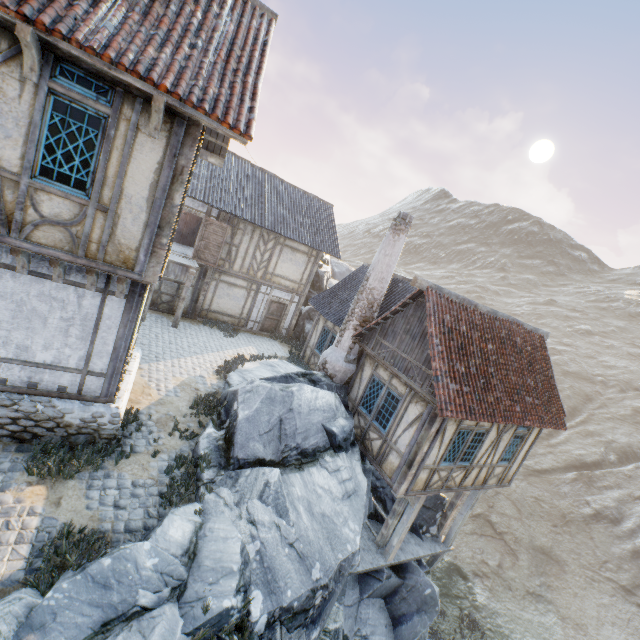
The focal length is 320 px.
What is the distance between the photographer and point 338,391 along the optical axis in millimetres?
12047

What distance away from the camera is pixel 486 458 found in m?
11.0

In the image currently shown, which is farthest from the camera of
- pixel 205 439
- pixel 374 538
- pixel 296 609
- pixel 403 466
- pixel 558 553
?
pixel 558 553

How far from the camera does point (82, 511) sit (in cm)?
564

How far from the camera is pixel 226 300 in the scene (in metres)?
17.5

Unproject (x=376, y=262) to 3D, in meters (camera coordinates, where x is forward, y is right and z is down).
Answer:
(11.86, 2.09, -2.13)

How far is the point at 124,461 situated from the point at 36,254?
4.50 m

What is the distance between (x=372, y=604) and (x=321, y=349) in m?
9.73

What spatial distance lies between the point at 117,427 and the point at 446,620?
20.3m

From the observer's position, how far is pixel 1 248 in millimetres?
5512

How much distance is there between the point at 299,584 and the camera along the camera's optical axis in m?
5.67

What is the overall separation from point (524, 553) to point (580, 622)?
381cm

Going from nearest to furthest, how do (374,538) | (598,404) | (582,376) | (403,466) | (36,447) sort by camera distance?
1. (36,447)
2. (403,466)
3. (374,538)
4. (598,404)
5. (582,376)

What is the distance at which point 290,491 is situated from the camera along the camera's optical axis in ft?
24.8

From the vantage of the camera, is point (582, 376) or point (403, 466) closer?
point (403, 466)

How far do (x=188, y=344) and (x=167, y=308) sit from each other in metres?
3.59

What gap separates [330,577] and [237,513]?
7.10ft

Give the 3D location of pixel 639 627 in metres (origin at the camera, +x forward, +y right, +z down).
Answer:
(18.39, 18.36, 17.67)

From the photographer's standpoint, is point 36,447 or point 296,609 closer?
point 296,609

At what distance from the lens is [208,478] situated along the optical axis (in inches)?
283

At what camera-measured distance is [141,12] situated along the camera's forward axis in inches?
203

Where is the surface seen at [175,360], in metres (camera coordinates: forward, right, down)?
(12.06, -5.45, 1.53)

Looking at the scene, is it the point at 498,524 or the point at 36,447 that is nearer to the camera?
the point at 36,447
